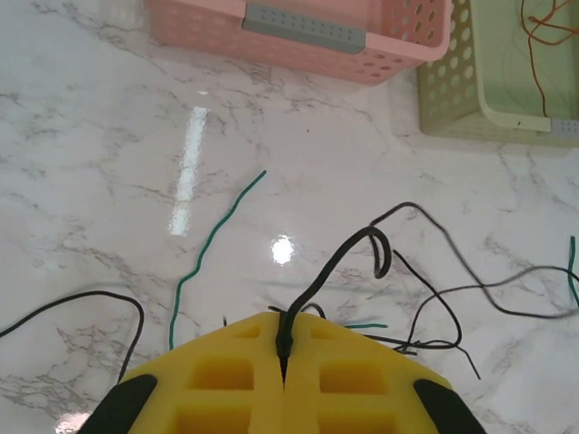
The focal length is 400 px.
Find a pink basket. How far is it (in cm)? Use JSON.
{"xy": [340, 43], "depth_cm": 25.3}
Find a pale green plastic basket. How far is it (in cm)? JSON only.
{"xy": [479, 94], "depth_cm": 27.9}
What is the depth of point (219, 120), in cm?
30.8
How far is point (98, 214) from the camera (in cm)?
27.8
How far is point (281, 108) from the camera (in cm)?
32.4
